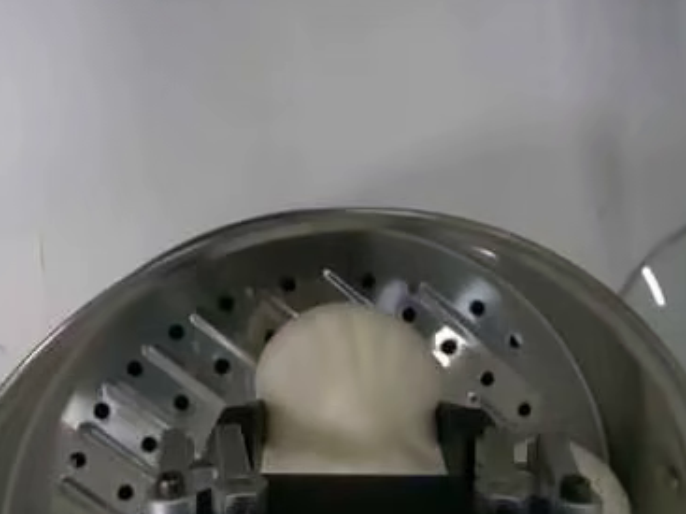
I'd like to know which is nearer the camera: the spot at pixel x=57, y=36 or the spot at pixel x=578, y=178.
The spot at pixel x=57, y=36.

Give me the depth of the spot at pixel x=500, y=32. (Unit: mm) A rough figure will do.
About 442mm.

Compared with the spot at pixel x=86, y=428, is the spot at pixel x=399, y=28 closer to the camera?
No.

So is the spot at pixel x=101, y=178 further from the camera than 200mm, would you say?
Yes.

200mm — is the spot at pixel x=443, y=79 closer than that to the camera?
No.

